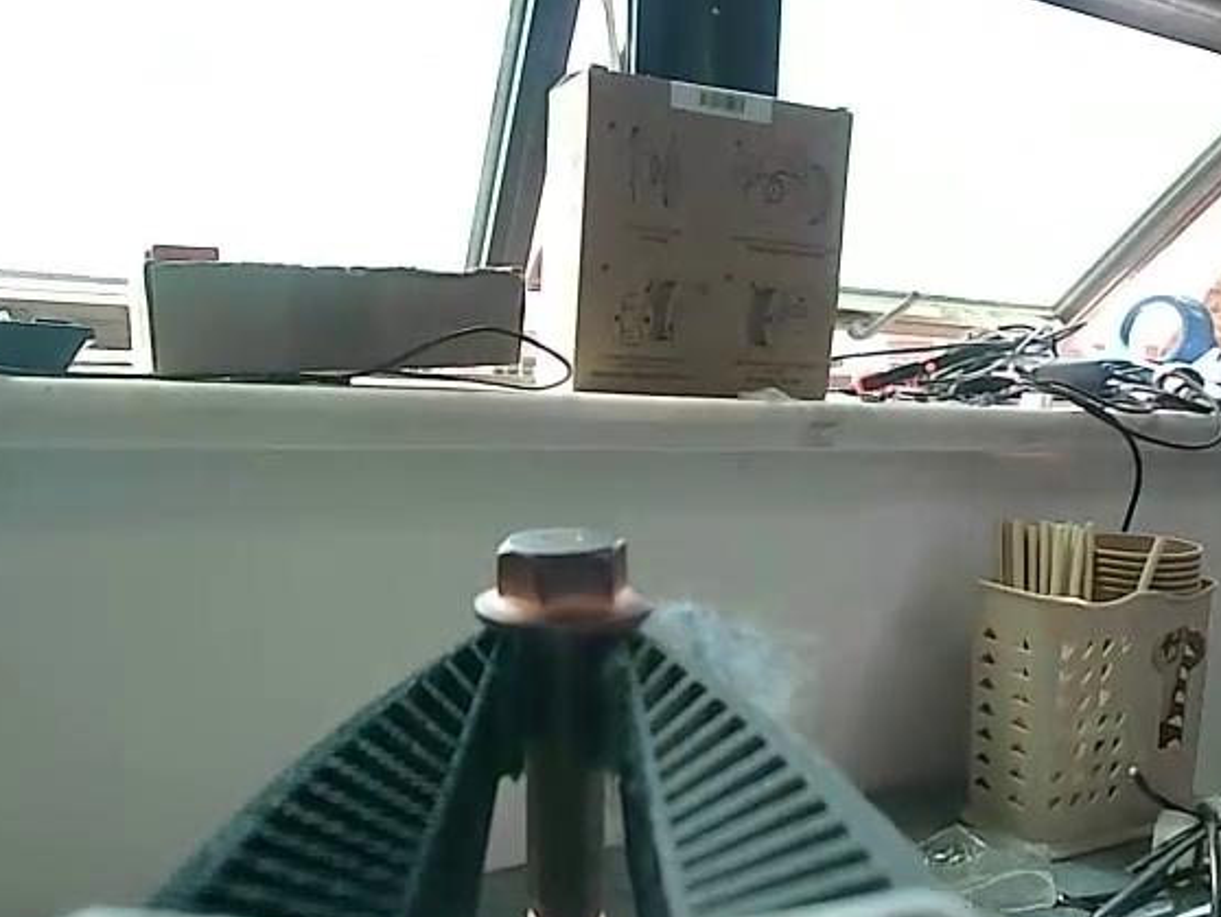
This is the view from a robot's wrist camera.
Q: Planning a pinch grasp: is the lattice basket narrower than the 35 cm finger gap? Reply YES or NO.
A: YES
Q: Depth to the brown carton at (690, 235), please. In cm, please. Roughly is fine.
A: 60 cm
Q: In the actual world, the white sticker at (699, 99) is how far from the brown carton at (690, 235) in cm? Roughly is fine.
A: 8 cm
